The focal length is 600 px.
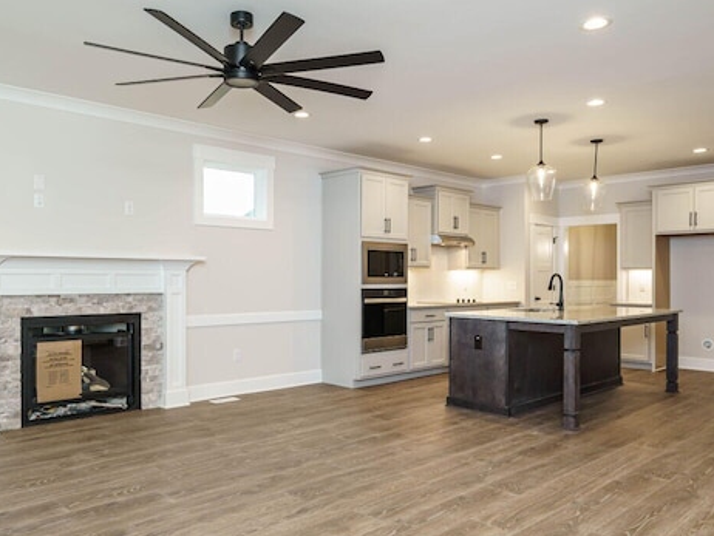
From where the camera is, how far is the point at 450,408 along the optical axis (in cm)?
555

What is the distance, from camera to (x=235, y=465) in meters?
3.82

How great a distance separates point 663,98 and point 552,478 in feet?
10.5

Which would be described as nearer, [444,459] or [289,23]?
[289,23]

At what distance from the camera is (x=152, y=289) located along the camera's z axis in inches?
213

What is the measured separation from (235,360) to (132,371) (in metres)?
1.09

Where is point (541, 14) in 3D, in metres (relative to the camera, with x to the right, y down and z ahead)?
(1.03, -1.42, 3.41)

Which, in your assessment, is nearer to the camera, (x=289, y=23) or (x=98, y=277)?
(x=289, y=23)

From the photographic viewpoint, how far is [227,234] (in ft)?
19.8

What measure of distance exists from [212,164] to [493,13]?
3.42 meters

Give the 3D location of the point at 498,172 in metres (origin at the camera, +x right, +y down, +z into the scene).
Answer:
(1.94, -1.32, 8.34)

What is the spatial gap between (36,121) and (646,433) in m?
5.46

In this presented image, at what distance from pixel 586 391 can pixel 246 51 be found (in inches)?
192

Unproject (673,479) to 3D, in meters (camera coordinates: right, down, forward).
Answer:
(1.90, 1.28, 3.70)

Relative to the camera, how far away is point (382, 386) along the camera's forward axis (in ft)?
21.8

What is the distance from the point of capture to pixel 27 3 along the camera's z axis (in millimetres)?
3190

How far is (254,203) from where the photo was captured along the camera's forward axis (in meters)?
6.36

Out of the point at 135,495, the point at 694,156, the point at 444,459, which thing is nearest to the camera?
the point at 135,495

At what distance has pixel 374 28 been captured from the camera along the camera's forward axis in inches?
140

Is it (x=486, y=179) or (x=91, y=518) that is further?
(x=486, y=179)

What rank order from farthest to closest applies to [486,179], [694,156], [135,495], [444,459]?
[486,179], [694,156], [444,459], [135,495]

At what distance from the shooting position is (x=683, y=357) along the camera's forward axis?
26.8 feet

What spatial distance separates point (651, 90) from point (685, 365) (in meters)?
4.76
